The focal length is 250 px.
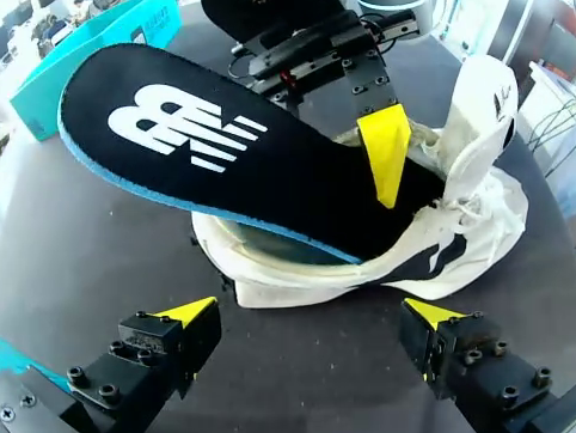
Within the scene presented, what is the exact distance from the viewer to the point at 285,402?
0.513 feet

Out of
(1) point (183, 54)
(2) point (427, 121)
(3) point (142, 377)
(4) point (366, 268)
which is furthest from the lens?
(1) point (183, 54)

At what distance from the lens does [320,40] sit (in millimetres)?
115

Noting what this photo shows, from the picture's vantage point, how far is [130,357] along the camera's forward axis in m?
0.057

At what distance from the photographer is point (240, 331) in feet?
0.604

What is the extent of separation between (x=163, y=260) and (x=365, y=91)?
0.212m

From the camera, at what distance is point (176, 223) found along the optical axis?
0.754 ft

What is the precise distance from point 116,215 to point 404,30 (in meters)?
0.309

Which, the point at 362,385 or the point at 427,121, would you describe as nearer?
the point at 362,385

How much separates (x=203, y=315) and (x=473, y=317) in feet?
0.326

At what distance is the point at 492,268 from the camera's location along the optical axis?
7.44 inches

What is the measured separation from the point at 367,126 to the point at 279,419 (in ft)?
0.678

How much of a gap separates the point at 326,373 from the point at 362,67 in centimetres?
20.4

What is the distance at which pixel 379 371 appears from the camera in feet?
0.534

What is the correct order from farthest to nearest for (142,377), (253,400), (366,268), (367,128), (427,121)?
(427,121) > (253,400) > (366,268) > (367,128) > (142,377)

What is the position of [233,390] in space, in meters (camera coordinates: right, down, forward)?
(-0.046, 0.136, 0.162)

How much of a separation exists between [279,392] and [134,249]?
18.6 cm

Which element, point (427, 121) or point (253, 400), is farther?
point (427, 121)

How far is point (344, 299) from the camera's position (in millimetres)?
192

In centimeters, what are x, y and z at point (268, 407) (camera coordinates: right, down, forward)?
(-1.9, 14.7, 15.5)

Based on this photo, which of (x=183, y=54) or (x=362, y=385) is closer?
(x=362, y=385)

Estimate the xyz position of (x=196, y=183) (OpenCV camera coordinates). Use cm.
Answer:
(-2.7, -0.9, 7.0)

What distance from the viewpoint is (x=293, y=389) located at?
0.529ft
